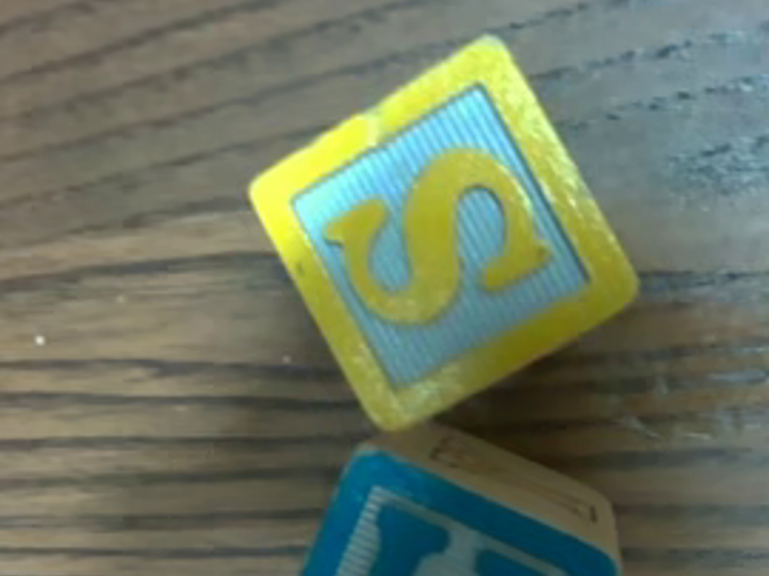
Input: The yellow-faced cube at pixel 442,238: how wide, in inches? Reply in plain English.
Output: The true width of the yellow-faced cube at pixel 442,238 is 1.2 inches.
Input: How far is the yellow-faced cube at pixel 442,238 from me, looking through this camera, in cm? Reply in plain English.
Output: The z-distance from the camera to the yellow-faced cube at pixel 442,238 is 9.3 centimeters.
